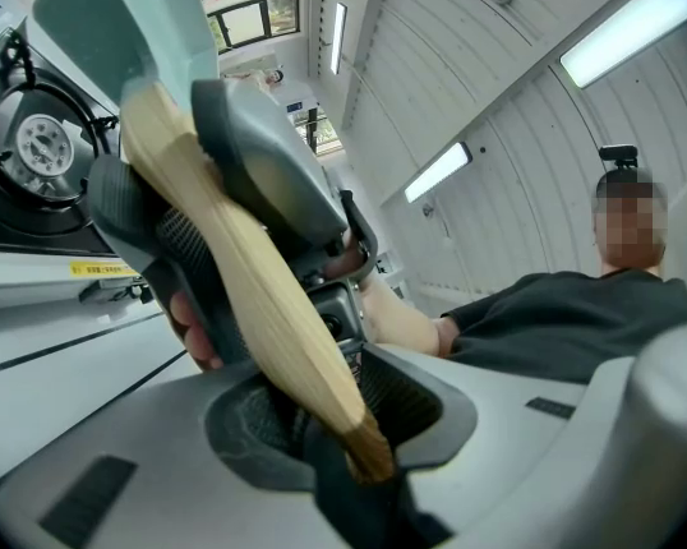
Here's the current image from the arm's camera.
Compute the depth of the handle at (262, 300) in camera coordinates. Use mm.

Somewhere near 61mm.

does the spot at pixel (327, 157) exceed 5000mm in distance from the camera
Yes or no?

no

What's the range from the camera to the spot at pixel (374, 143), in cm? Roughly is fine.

Somewhere near 259cm.

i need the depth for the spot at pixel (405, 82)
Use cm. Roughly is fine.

Approximately 150cm.

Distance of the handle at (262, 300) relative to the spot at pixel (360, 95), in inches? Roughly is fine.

Somewhere around 137in.

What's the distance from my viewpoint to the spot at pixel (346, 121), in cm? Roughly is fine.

Depth: 284cm.

